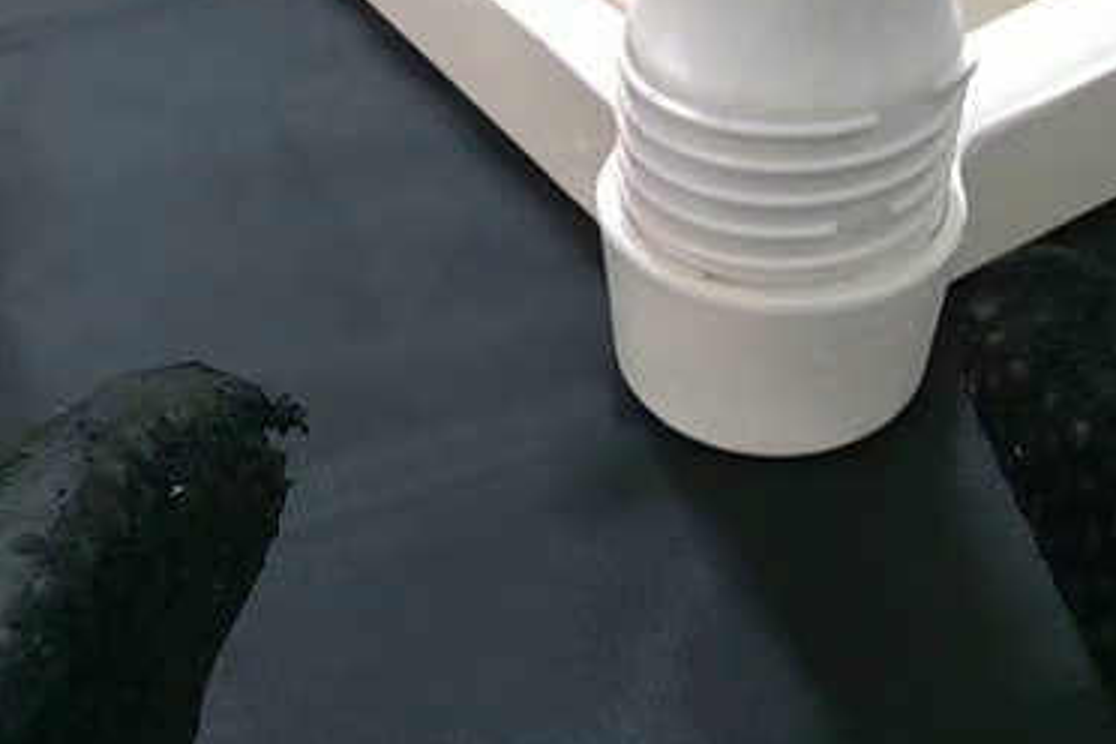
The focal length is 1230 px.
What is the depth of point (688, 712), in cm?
16.8
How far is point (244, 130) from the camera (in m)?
0.281
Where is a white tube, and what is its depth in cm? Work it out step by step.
Position in the image: (778, 199)
Edges: (639, 2), (959, 20)
Apparent size = sqrt((959 - 639)^2 + (20 - 2)^2) = 321 px
True size: about 4.0 cm
Depth = focal length * true size / apparent size = 1230 * 4.0 / 321 = 15.3 cm
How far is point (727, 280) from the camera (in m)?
0.168
